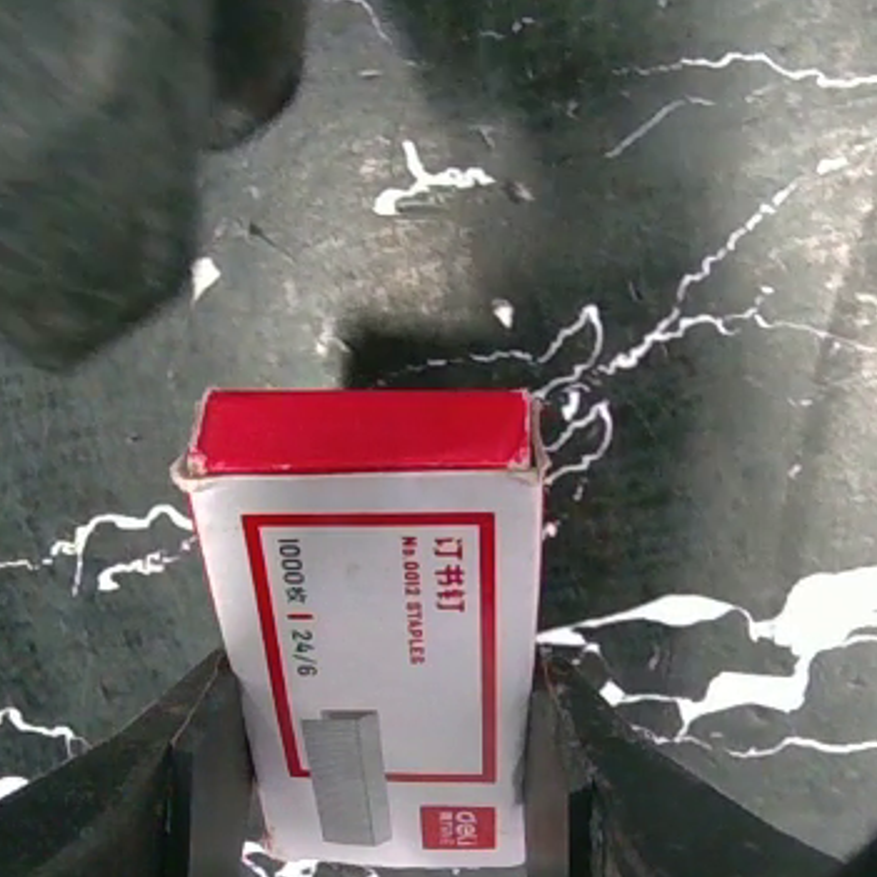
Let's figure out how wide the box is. 3.6 cm.
